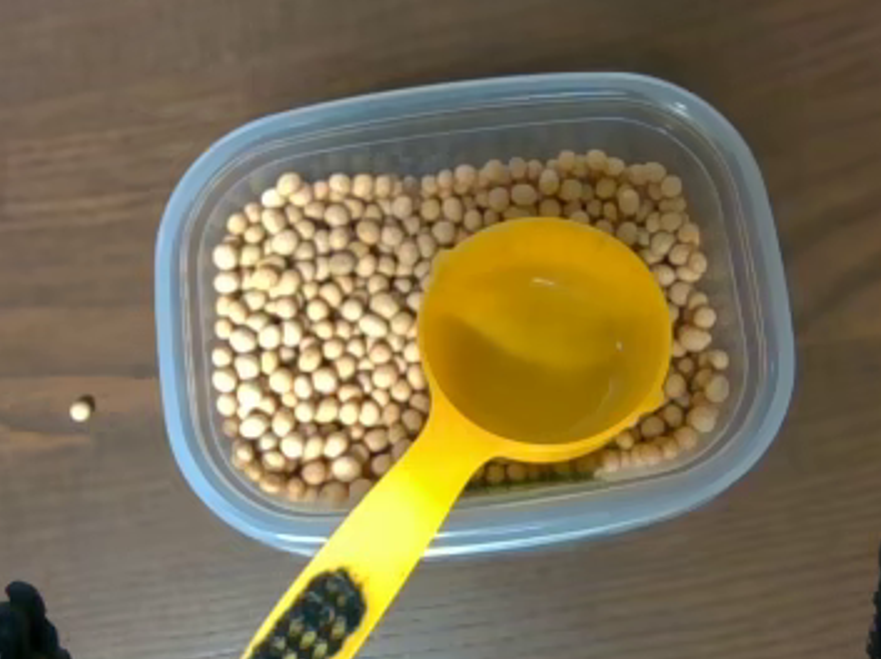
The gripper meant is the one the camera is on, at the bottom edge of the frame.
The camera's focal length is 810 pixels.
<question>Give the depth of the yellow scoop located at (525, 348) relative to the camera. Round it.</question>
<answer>0.22 m</answer>
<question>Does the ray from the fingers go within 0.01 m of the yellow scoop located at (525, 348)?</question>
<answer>No</answer>
